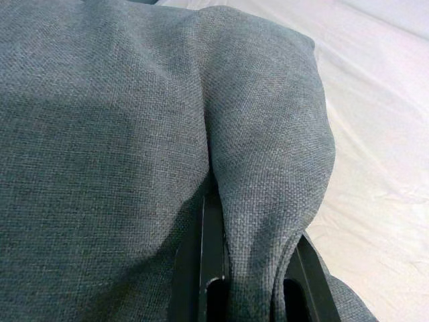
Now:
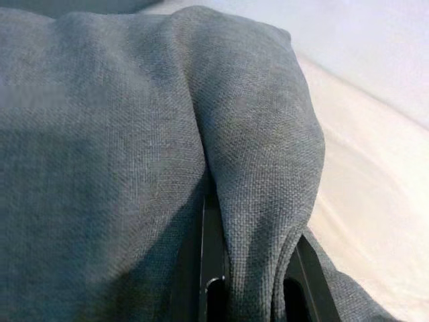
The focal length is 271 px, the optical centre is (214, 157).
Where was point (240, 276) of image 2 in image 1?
moved
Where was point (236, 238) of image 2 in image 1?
moved
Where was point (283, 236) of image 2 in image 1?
moved
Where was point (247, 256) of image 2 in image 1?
moved
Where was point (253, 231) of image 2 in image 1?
moved
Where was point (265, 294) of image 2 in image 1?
moved
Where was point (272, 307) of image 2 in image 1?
on the gripper
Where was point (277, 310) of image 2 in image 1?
on the gripper
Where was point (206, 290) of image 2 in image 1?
on the gripper
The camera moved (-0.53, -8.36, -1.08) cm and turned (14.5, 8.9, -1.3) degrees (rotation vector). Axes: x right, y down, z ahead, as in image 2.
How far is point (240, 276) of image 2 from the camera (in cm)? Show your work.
Same point in image 1: it moved, so can't triangulate
Depth ≈ 6.8 cm
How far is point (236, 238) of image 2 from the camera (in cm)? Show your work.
Same point in image 1: it moved, so can't triangulate
Depth ≈ 7.4 cm
